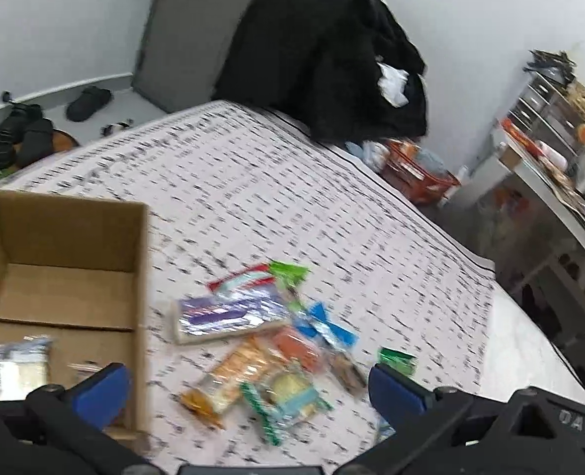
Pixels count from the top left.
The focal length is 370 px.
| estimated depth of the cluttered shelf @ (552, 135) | 758mm |
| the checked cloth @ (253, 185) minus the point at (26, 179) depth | 169mm |
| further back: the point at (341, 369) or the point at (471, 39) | the point at (471, 39) |
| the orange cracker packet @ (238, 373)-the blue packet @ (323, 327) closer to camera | the orange cracker packet |
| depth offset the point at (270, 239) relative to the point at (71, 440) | 424mm |
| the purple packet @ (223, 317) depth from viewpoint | 340mm |
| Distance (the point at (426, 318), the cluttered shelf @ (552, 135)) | 675mm |
